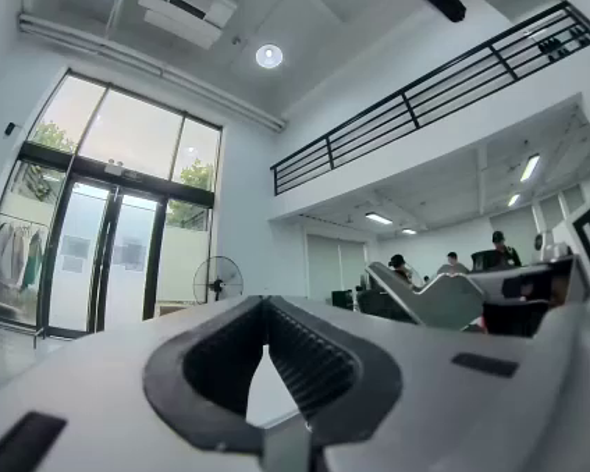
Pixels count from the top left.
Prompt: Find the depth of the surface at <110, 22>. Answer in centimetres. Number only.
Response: 158.7

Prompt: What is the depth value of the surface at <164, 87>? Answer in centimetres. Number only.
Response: 297.7

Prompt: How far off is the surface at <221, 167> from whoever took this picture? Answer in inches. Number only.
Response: 151.6

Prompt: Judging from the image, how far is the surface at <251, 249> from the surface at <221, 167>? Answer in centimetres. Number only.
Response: 175.4

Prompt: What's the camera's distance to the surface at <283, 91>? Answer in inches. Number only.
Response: 179.9

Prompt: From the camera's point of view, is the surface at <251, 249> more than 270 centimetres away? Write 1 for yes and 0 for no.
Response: 1

